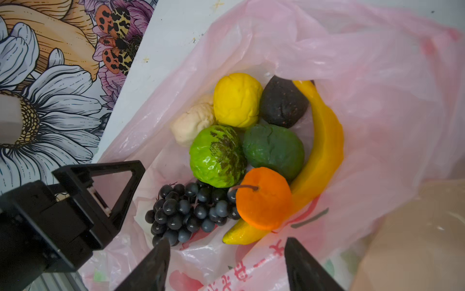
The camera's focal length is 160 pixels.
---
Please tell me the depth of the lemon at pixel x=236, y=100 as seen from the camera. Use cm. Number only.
19.1

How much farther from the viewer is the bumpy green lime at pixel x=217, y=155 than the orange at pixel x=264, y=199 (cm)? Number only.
2.9

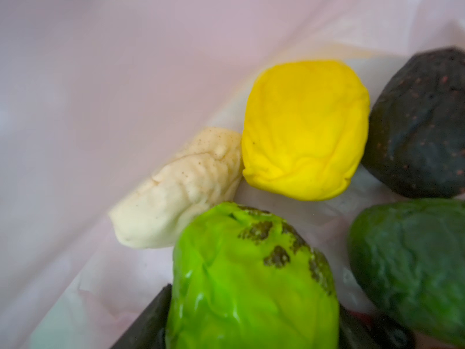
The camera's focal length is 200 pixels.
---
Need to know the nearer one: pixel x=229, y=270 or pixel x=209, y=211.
pixel x=229, y=270

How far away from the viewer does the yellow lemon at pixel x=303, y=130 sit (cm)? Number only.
7.7

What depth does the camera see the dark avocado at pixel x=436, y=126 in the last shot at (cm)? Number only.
7.4

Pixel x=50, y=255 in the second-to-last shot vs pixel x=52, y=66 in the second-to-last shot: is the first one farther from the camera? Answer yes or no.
no

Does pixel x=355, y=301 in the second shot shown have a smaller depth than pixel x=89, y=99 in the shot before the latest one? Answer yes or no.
yes

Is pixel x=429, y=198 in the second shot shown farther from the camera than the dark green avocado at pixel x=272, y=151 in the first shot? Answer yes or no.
no

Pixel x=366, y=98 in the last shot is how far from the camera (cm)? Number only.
8.0

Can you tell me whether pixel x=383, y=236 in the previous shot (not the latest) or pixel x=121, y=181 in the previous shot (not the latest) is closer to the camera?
pixel x=383, y=236 in the previous shot (not the latest)

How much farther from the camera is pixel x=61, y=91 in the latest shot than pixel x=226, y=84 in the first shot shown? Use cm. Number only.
4.7

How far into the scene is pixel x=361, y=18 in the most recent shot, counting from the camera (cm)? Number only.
14.4

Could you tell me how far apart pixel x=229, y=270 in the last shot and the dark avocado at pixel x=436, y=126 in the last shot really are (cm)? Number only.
9.5

